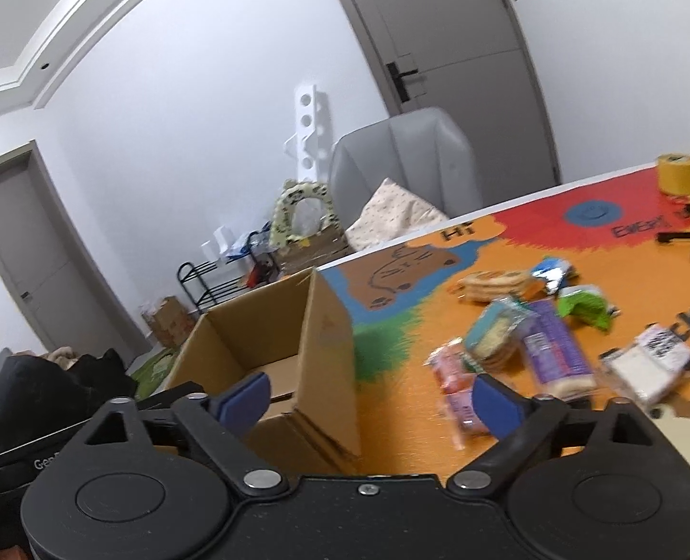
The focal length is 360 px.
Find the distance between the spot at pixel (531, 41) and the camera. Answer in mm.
around 1367 millimeters

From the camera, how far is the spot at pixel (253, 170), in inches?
around 79.1 inches

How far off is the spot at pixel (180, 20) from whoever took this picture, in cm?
around 155.8 centimeters

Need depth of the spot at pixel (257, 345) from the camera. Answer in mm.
around 427 millimeters

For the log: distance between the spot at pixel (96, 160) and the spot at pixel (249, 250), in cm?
around 144.7 centimeters

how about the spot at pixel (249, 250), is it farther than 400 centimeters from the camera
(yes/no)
no

